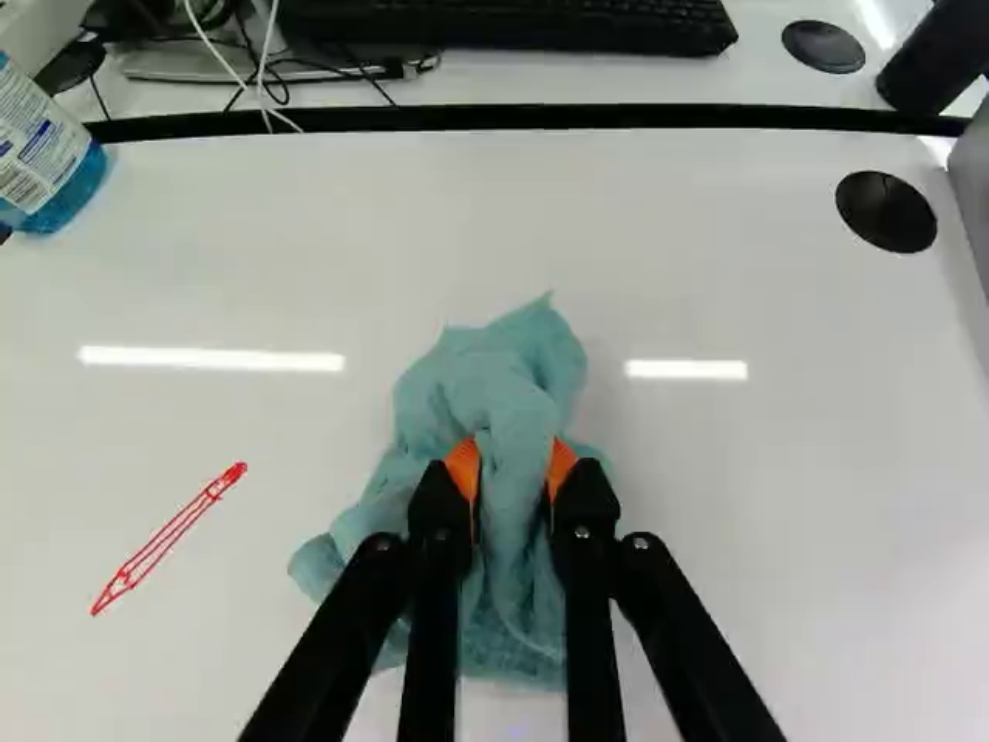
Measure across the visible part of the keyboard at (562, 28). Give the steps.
Real size: about 43.0 cm
Edges: (283, 28), (734, 28)
Apparent size = 734 - 283 = 451 px
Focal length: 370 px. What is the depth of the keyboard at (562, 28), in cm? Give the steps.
Depth = focal length * real size / apparent size = 370 * 43.0 / 451 = 35.3 cm
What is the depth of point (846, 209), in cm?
30.6
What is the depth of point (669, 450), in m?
0.244
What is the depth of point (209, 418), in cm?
25.5
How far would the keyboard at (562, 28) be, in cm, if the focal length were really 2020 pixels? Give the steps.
Depth = focal length * real size / apparent size = 2020 * 43.0 / 451 = 192.6 cm
